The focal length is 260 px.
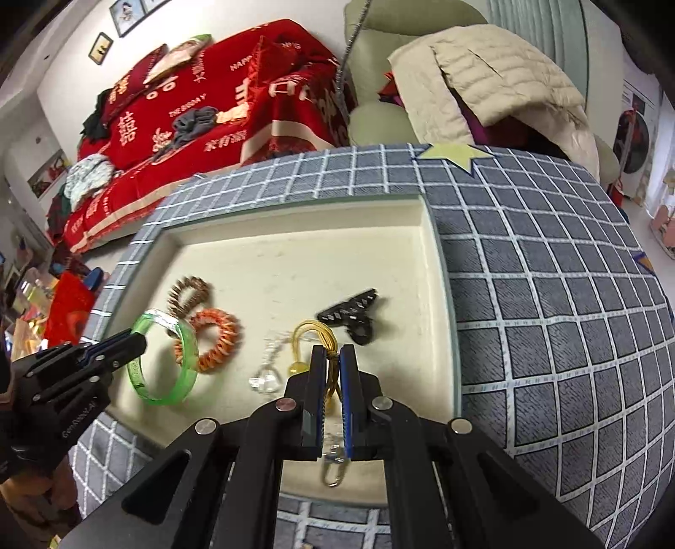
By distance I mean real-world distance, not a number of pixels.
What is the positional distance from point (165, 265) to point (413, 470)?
0.308 m

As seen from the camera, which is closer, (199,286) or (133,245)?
(199,286)

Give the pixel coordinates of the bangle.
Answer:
[187,346]

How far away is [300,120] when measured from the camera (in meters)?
0.701

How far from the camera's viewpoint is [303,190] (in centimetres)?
28.9

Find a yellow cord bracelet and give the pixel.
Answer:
(314, 332)

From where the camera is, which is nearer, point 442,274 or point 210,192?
point 442,274

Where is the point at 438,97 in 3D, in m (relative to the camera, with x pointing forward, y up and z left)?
(0.416, 0.416, -0.236)

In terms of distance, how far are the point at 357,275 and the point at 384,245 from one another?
1.48 inches

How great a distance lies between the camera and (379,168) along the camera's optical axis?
0.289m

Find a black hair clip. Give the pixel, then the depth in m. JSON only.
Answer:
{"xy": [352, 315], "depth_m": 0.159}

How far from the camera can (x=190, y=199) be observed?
1.175 ft

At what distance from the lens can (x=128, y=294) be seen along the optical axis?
0.695 feet

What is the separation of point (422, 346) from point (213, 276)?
191 mm

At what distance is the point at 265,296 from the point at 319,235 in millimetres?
75

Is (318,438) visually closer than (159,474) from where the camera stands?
No

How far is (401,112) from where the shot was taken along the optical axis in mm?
533

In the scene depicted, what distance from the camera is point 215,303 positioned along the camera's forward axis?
8.23 inches

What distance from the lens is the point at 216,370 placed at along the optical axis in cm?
17.0

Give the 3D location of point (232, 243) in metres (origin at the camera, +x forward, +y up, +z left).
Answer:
(0.253, 0.046, 0.101)
